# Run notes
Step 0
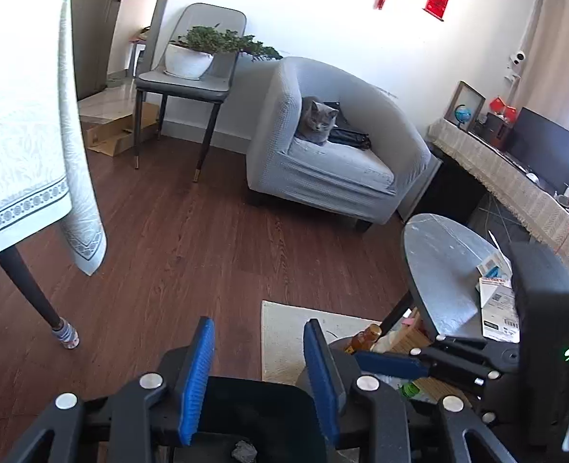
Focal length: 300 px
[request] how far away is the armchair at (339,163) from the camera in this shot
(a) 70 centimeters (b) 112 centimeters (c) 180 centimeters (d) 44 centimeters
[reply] b
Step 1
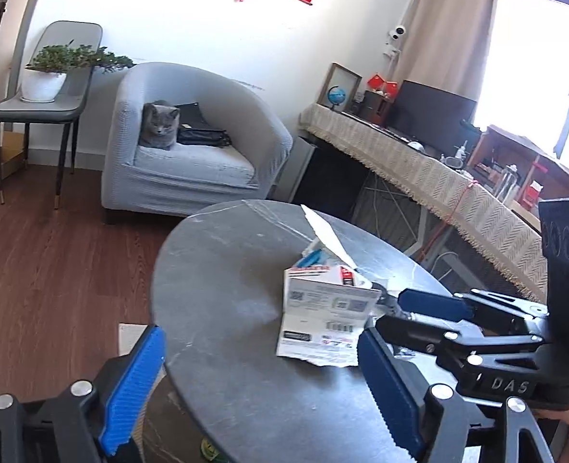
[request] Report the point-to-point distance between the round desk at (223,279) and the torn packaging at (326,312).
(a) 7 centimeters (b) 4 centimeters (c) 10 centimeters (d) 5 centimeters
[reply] c
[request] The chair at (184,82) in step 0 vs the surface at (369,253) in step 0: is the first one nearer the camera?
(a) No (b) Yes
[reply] b
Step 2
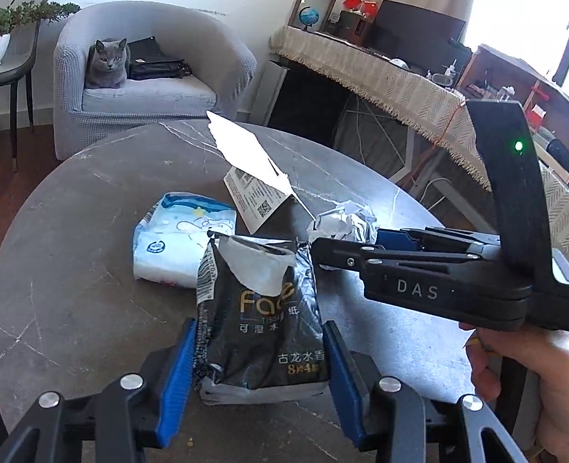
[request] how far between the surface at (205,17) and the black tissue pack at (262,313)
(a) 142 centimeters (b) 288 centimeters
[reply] a
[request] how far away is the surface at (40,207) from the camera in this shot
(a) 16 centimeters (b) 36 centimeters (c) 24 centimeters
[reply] a
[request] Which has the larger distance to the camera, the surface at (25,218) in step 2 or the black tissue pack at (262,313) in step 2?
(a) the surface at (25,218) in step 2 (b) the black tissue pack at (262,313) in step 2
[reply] a
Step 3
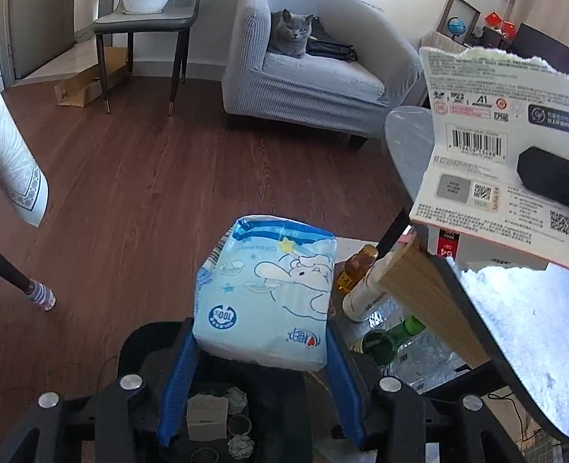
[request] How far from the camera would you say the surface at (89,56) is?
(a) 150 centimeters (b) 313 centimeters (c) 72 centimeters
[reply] a
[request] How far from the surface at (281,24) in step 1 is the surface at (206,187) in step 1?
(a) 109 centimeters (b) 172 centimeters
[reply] a
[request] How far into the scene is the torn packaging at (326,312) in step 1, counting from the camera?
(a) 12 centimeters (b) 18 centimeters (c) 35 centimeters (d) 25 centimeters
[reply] d
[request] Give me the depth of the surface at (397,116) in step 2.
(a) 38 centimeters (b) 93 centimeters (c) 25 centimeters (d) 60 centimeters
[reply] b
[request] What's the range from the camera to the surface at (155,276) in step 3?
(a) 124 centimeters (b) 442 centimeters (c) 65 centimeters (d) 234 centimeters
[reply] c
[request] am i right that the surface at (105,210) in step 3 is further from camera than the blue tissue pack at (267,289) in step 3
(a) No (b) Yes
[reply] b
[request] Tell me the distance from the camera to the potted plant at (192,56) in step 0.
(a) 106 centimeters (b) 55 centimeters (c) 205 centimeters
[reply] a
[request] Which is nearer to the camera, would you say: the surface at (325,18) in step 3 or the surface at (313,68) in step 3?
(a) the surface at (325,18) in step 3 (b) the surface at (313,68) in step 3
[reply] b
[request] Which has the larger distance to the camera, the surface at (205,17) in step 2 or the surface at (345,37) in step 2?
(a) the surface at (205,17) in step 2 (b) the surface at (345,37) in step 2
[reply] b
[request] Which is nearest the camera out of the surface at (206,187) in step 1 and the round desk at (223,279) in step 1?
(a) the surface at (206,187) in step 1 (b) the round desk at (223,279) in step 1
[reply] b
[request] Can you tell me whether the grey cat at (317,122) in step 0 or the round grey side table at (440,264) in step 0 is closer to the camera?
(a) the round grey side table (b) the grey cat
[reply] a
